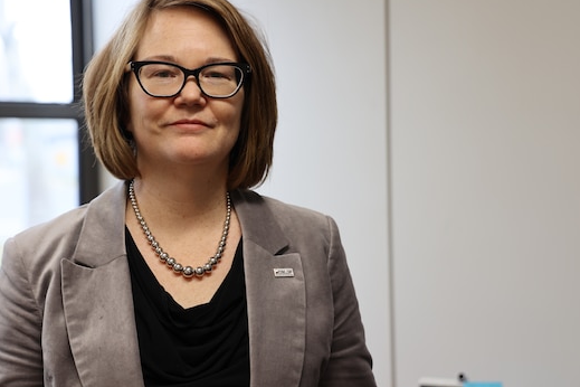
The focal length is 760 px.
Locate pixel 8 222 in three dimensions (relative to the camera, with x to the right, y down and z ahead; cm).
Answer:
(-113, 11, 303)

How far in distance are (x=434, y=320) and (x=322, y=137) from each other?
76 cm

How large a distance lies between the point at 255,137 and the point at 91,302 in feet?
1.38

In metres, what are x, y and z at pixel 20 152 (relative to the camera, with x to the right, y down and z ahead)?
(-1.09, -0.17, 3.05)

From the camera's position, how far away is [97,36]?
3091 millimetres

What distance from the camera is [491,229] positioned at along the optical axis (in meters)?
2.59

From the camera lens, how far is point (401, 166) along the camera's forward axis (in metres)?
2.68

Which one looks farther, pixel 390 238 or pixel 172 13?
pixel 390 238

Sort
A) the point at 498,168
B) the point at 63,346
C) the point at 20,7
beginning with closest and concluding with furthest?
the point at 63,346 → the point at 498,168 → the point at 20,7

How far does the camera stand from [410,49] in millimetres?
2643

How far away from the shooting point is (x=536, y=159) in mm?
2533

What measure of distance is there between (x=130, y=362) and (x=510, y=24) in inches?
73.9

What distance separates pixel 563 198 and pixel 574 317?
0.39 metres

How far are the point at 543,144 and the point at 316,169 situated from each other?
78cm

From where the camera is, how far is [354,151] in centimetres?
272

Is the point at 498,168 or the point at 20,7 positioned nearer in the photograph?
the point at 498,168

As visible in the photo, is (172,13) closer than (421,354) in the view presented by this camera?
Yes

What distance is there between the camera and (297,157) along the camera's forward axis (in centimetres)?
278

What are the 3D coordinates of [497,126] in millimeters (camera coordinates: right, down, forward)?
(701, -224, 2568)

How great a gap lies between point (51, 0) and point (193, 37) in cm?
208

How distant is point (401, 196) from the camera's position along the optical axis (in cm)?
269

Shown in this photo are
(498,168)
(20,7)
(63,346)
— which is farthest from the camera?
(20,7)

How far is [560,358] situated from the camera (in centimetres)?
253
